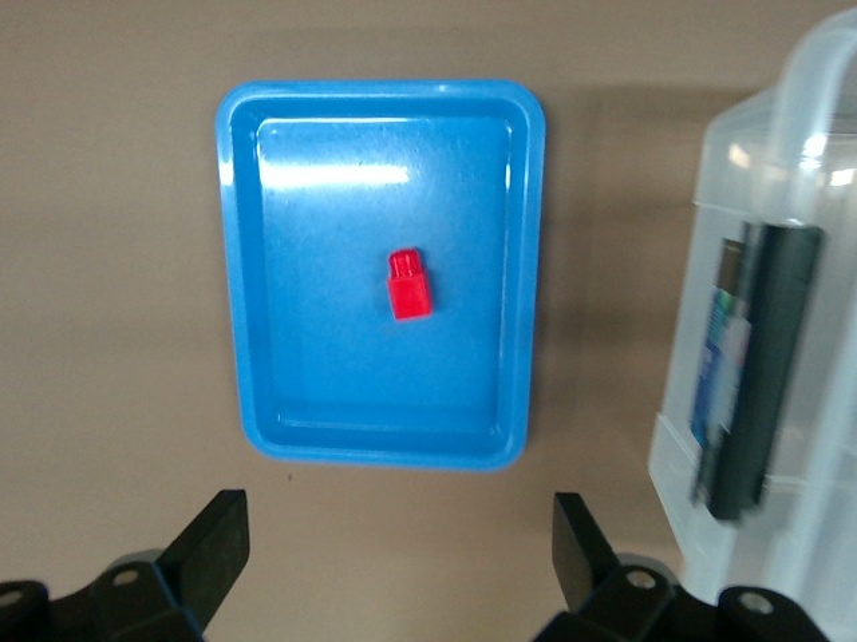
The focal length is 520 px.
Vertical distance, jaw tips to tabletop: 316 millimetres
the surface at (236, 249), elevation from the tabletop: 26 millimetres
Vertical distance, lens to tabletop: 456 millimetres
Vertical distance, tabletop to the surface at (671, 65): 0 millimetres
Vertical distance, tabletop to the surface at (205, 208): 0 millimetres
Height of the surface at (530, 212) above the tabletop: 26 millimetres
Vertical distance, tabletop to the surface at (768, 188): 159 millimetres
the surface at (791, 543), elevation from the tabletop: 184 millimetres
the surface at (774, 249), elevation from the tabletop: 170 millimetres
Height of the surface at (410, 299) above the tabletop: 28 millimetres
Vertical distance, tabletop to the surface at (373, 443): 15 millimetres
